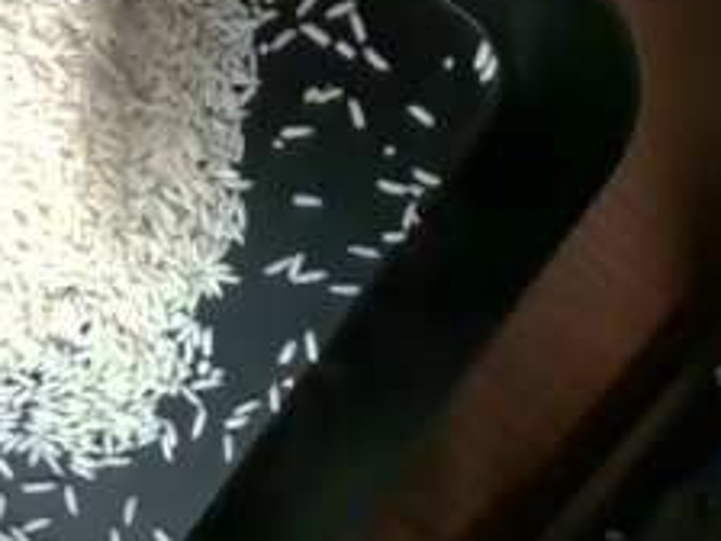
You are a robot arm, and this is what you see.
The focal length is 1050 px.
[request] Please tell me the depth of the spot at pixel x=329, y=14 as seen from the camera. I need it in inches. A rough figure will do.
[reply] 8 inches
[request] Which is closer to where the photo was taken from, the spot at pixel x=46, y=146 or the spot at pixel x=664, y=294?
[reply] The spot at pixel x=46, y=146
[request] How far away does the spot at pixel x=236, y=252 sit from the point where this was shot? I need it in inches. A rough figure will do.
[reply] 9 inches
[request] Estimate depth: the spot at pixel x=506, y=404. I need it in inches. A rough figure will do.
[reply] 10 inches
